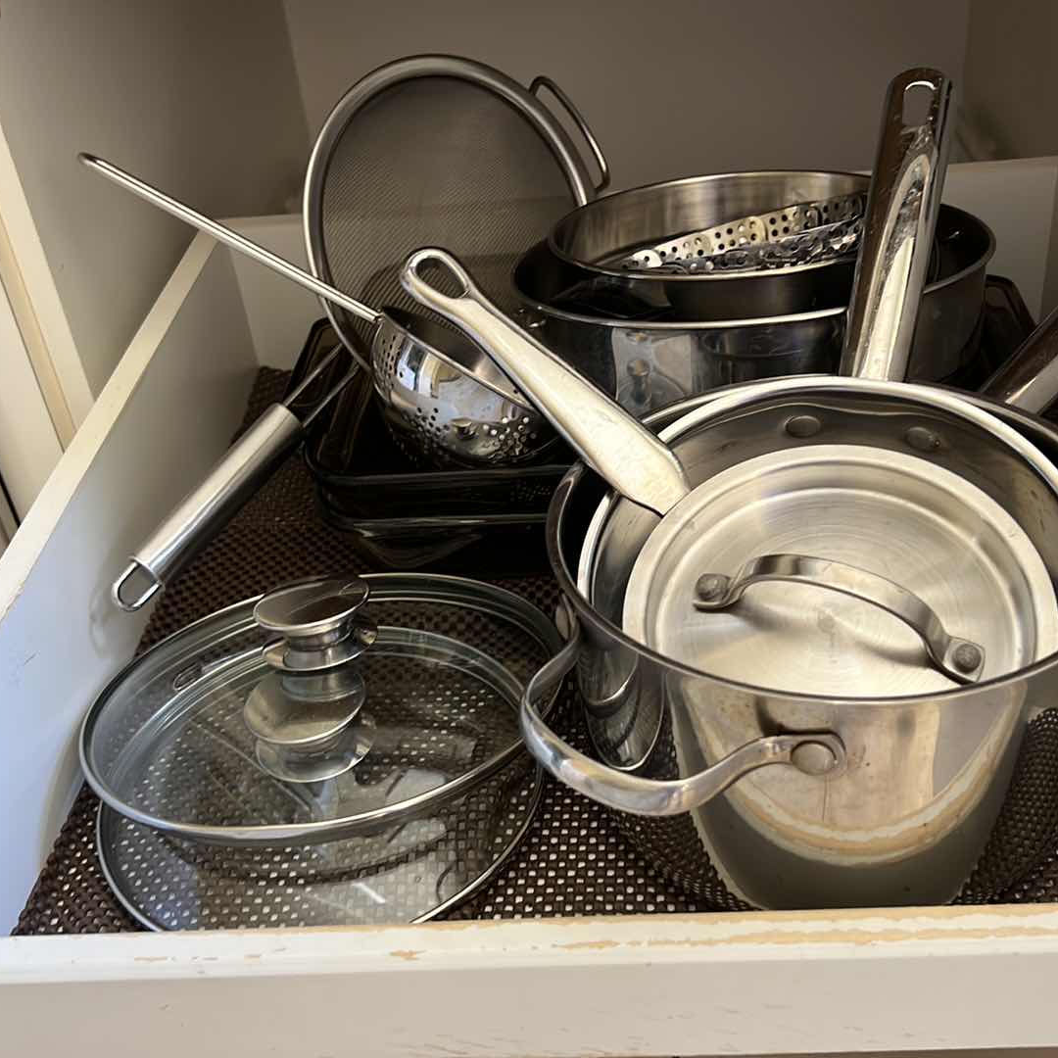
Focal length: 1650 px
Longest side of the glass lid at (317, 710) — how long? (Unit: mm) No need to be exact.
218 millimeters.
Longest side of the metal pot handle at (639, 788) — how long? (Unit: mm) No need to be exact.
108 millimeters.
To pick up the wire mesh strainer at (436, 179), how wide is it across? (Unit: mm) No need to be exact.
177 millimeters.
What's the depth of the metal pot handle at (639, 788) in this frame? (Unit: mm) No need to be exact.
556 millimeters.
